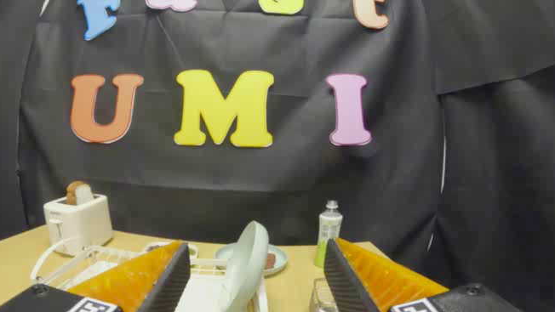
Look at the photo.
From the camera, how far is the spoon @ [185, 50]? I can't tell, because I don't see any spoon.
How far apart are the shallow dish @ [275, 259] and pixel [272, 39] in real space, point to point? About 84.5 cm.
